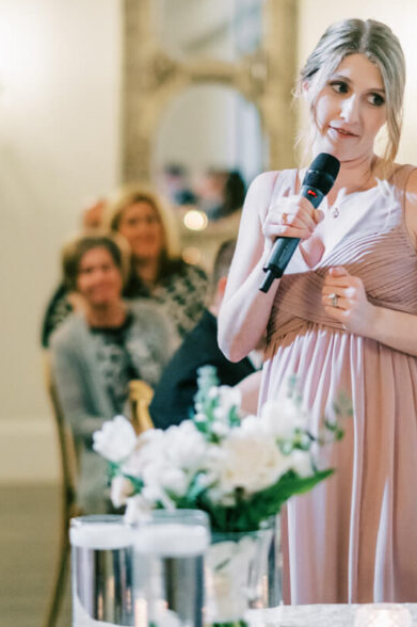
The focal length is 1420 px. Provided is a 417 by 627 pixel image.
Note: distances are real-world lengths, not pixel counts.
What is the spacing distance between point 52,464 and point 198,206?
204 cm

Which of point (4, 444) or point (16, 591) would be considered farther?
point (4, 444)

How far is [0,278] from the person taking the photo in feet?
32.1

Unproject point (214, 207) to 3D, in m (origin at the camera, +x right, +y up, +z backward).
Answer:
(0.04, 0.73, -9.83)

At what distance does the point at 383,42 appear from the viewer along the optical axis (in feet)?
7.84

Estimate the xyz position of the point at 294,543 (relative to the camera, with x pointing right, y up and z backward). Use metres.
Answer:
(0.15, -0.40, -2.45)

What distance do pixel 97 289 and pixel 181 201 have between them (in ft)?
14.2

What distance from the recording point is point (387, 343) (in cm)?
241

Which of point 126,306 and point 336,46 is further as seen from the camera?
point 126,306

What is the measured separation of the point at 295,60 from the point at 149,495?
848 centimetres

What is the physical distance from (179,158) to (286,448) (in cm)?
829

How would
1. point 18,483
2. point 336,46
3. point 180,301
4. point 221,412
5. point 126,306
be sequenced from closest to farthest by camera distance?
point 221,412, point 336,46, point 126,306, point 180,301, point 18,483

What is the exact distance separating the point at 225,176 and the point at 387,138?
24.3 feet

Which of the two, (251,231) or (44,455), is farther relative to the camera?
(44,455)

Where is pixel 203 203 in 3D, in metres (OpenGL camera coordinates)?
(-0.04, 0.76, -9.85)

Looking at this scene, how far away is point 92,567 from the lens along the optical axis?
1.72 m

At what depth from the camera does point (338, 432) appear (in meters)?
1.64

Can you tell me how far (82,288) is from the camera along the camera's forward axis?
5.60 metres

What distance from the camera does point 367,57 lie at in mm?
2379

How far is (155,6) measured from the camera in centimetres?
980

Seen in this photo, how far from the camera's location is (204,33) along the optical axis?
9.86 meters

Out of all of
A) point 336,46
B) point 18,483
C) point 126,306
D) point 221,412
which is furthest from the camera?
point 18,483

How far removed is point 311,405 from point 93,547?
0.84m
